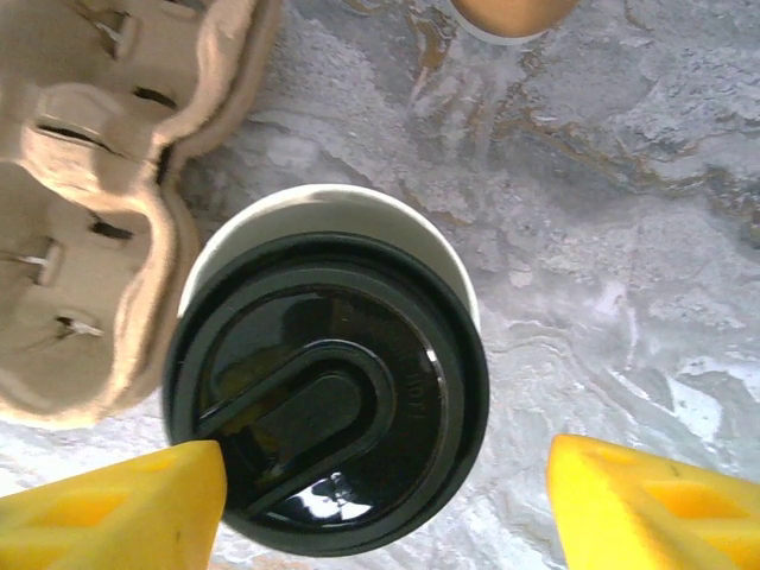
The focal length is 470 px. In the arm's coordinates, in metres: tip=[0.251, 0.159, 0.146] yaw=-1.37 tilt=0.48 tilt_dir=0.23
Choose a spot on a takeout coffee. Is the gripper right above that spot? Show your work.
Takeout coffee: at (327, 404)
Going straight down, the gripper lands at: (387, 434)
Gap right in the image ≈ -0.015 m
Gap up in the image ≈ 0.008 m
Image right, in the arm's axes = (cos(yaw), sin(yaw)) = (cos(-1.37), sin(-1.37)) = (0.199, -0.980)
Image up, in the arm's axes = (-sin(yaw), cos(yaw)) = (0.980, 0.199)
Move = gap right · image right + gap up · image up = -0.015 · (0.199, -0.980) + 0.008 · (0.980, 0.199) = (0.005, 0.016) m
Target = tip + move = (0.251, 0.159) + (0.005, 0.016) = (0.256, 0.175) m
Length of the move = √(0.005² + 0.016²) = 0.017 m
Lined up (within 0.02 m)? 0.017 < 0.02, so yes
